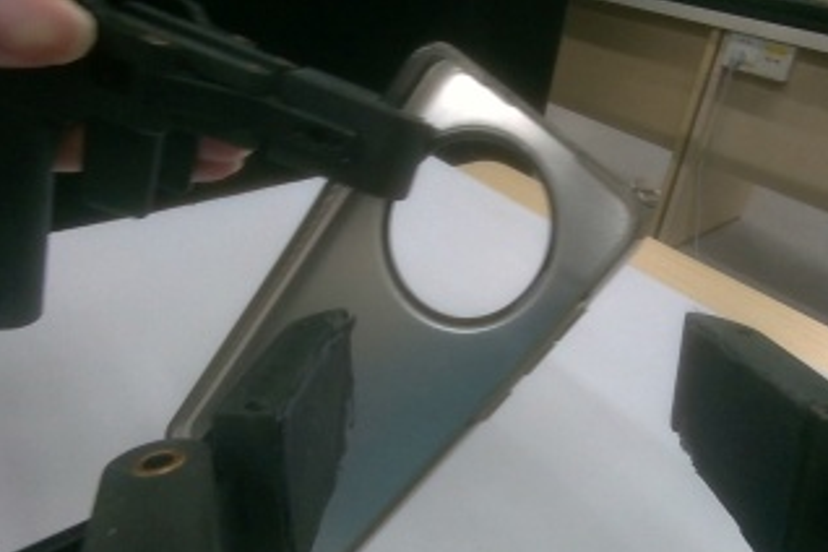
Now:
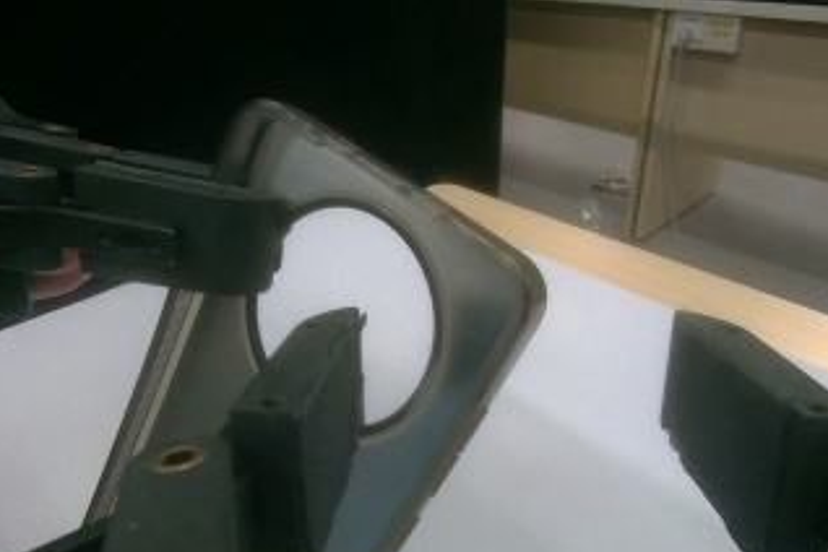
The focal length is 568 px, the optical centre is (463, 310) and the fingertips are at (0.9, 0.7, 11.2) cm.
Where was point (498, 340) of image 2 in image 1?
[601, 259]
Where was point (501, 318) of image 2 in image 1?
[607, 242]
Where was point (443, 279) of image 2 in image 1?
[564, 204]
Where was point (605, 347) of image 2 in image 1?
[636, 331]
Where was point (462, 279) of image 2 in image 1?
[580, 207]
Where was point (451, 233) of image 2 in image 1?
[580, 170]
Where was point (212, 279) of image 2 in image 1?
[370, 179]
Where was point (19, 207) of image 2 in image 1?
[242, 93]
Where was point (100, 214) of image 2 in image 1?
[300, 111]
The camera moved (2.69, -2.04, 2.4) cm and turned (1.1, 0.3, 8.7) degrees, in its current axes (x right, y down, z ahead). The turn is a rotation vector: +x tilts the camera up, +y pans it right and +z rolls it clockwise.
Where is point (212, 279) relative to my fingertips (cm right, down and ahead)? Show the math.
In image 1: (370, 179)
Lens distortion: small
Corrected for the turn = (370, 179) rotated by (-1.1, -0.3, -8.7) degrees = (349, 206)
Disparity in x = 349 − 212 = 137 px
Pixels from centre = 349 − 463 = -114 px
Depth = (focal length × move right − pixels from centre × move ahead) / disparity = (568 × 2.69 − (-114) × 2.4) / 137 = (1527.92 − (-273.6)) / 137 = 1801.52 / 137 = 13.1 cm
Right of the camera = (x − centre x) × depth / focal length = (212 − 463) × 13.1 / 568 = -5.8 cm
Down from the camera = (y − centre y) × depth / focal length = (279 − 310) × 13.1 / 568 = -0.7 cm
From the fingertips = (right, down, depth) − fingertips = (-5.8, -0.7, 13.1) − (0.9, 0.7, 11.2) = (-6.7, -1.4, 1.9) cm
Would closing now pinch that exact spot? no
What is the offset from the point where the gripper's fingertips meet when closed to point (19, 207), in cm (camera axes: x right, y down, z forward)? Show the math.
In image 1: (242, 93)
Lens distortion: small
Corrected for the turn = (242, 93) rotated by (-1.1, -0.3, -8.7) degrees = (211, 141)
Disparity in x = 211 − 19 = 192 px
Pixels from centre = 211 − 463 = -252 px
Depth = (focal length × move right − pixels from centre × move ahead) / disparity = (568 × 2.69 − (-252) × 2.4) / 192 = (1527.92 − (-604.8)) / 192 = 2132.72 / 192 = 11.1 cm
Right of the camera = (x − centre x) × depth / focal length = (19 − 463) × 11.1 / 568 = -8.7 cm
Down from the camera = (y − centre y) × depth / focal length = (207 − 310) × 11.1 / 568 = -2.0 cm
From the fingertips = (right, down, depth) − fingertips = (-8.7, -2.0, 11.1) − (0.9, 0.7, 11.2) = (-9.6, -2.7, -0.1) cm
Would closing now pinch that exact spot? no
